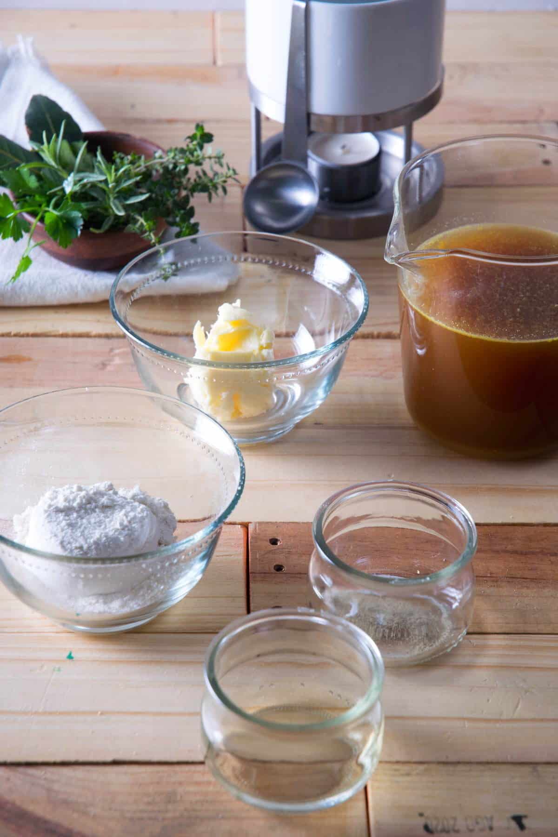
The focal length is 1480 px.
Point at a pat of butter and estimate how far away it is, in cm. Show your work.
Pixel: (233, 350)
Endpoints: (233, 419), (237, 300)
Apparent size = sqrt((237 - 233)^2 + (419 - 300)^2) = 119 px
True size ≈ 5.5 cm
Distance from the camera = focal length * true size / apparent size = 1480 * 5.5 / 119 = 68.4 cm
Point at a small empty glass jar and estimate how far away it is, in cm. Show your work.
Pixel: (292, 710)
Endpoints: (288, 609), (295, 810)
Apparent size = sqrt((295 - 288)^2 + (810 - 609)^2) = 201 px
True size ≈ 7.5 cm
Distance from the camera = focal length * true size / apparent size = 1480 * 7.5 / 201 = 55.2 cm
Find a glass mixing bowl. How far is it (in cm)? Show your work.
Pixel: (274, 301)
Endpoints: (110, 303), (349, 338)
Apparent size = sqrt((349 - 110)^2 + (338 - 303)^2) = 242 px
True size ≈ 11.9 cm
Distance from the camera = focal length * true size / apparent size = 1480 * 11.9 / 242 = 72.8 cm
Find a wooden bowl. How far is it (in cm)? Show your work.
Pixel: (111, 239)
Endpoints: (88, 269), (126, 134)
Apparent size = sqrt((126 - 88)^2 + (269 - 134)^2) = 140 px
True size ≈ 7.3 cm
Distance from the camera = focal length * true size / apparent size = 1480 * 7.3 / 140 = 77.2 cm
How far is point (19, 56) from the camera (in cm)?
91.5
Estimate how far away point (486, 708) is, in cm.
58.0
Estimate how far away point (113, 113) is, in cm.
91.5
